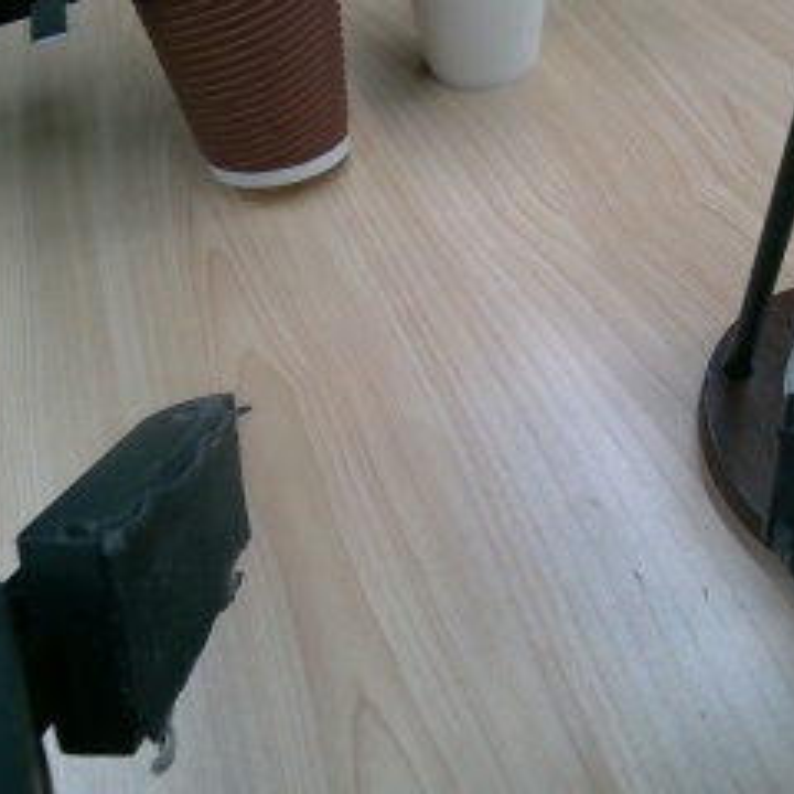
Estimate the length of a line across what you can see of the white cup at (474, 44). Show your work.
Physical size ≈ 5.1 cm
Edges: (425, 44), (537, 44)
Apparent size = 537 − 425 = 112 px
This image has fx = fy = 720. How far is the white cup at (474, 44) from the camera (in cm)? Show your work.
Distance from the camera = focal length × physical size / apparent size = 720 × 5.1 / 112 = 32.8 cm
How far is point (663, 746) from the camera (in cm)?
17.0
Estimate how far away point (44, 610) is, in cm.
6.6
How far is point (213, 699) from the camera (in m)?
0.188
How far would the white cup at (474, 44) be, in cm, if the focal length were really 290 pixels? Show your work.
Distance from the camera = focal length × physical size / apparent size = 290 × 5.1 / 112 = 13.2 cm
